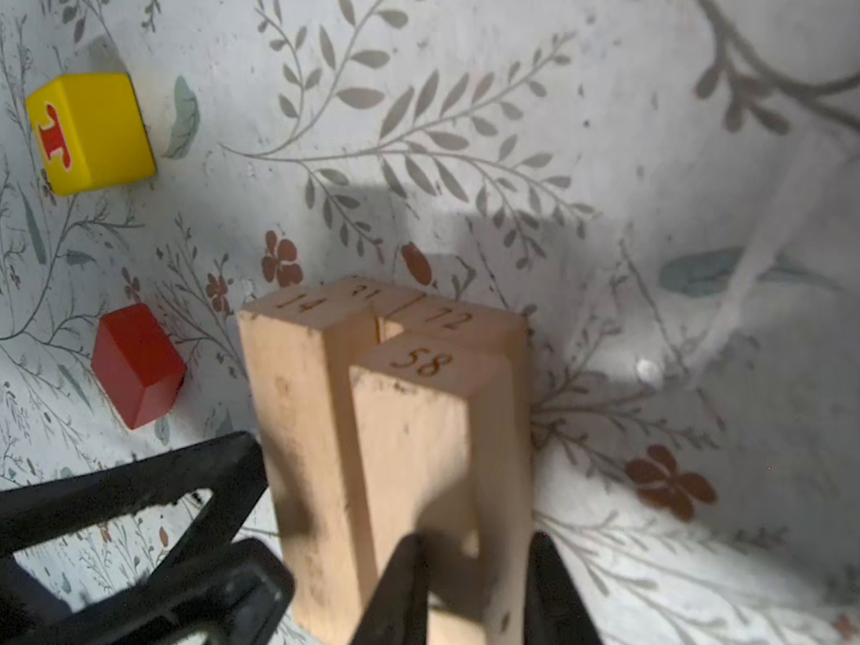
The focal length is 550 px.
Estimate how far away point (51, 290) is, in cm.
25.0
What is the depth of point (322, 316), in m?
0.10
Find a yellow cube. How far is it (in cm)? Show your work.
Location: (87, 126)
Edge pixels: (40, 146), (139, 116)
Span in the image = √((139 − 40)² + (146 − 116)²) = 103 px
Physical span ≈ 2.9 cm
Depth = focal length × physical span ÷ span in the image = 550 × 2.9 ÷ 103 = 15.5 cm
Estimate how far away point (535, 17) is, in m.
0.09
